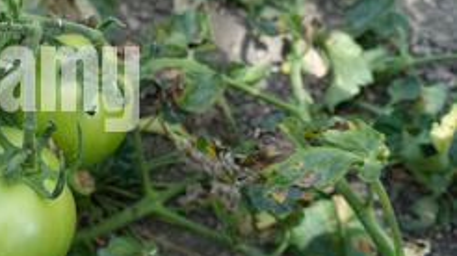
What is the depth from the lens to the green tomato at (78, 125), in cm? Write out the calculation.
Edge pixels: (58, 37), (105, 159)
Real size parallel to the image plane ~ 4.3 cm
Size in the image = sqrt((105 - 58)**2 + (159 - 37)**2) = 131 px
Focal length ~ 1530 px
Depth = focal length * real size / size in the image = 1530 * 4.3 / 131 = 50.2 cm
